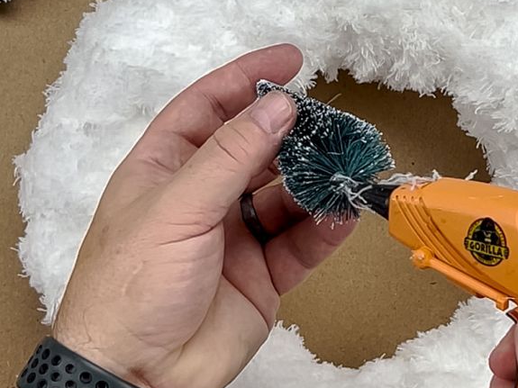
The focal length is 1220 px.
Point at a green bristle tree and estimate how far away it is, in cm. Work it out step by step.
Location: (328, 157)
Opposite edges: (263, 80), (358, 213)
Span in pixels = sqrt((358 - 263)^2 + (213 - 80)^2) = 163 px
Actual span ≈ 6.1 cm
Depth = focal length * actual span / span in pixels = 1220 * 6.1 / 163 = 45.7 cm
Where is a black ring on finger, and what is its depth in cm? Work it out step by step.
Location: (252, 220)
Opposite edges: (242, 194), (263, 245)
Span in pixels = sqrt((263 - 242)^2 + (245 - 194)^2) = 55 px
Actual span ≈ 2.3 cm
Depth = focal length * actual span / span in pixels = 1220 * 2.3 / 55 = 51.0 cm
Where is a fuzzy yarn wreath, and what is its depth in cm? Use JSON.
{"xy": [401, 40], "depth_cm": 57.9}
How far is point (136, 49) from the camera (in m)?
0.58
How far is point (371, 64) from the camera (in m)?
0.59
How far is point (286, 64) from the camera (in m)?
0.51
